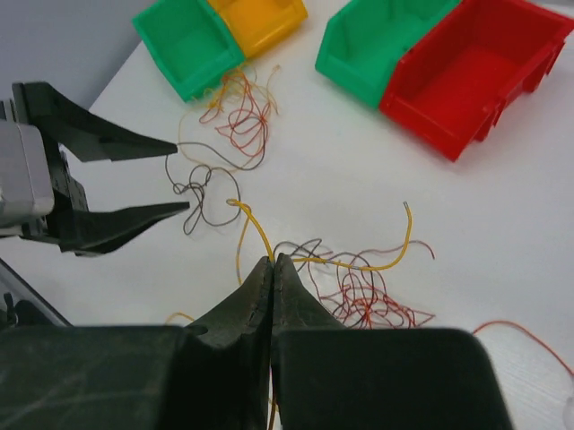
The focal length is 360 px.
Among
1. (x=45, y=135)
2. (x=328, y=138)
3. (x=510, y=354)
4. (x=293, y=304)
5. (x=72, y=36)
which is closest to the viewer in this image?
(x=293, y=304)

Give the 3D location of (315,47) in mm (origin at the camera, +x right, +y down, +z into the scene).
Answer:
(42, -270, 558)

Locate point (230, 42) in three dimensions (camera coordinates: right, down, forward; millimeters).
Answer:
(-90, -269, 541)

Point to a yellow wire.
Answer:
(389,266)

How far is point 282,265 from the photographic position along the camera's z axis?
12.8 cm

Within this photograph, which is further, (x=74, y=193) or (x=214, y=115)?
(x=214, y=115)

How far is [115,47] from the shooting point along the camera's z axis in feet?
2.240

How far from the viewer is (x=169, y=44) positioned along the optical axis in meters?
0.646

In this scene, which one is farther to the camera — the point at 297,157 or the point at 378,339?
the point at 297,157

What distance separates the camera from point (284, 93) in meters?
0.540

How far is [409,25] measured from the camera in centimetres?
51.6

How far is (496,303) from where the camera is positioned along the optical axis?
14.16 inches

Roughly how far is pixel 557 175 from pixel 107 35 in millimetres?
758

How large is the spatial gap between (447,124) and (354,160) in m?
0.122

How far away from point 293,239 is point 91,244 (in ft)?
0.860

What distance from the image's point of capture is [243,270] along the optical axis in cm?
45.2

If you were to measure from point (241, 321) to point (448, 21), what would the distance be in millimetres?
461

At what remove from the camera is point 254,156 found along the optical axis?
0.512m
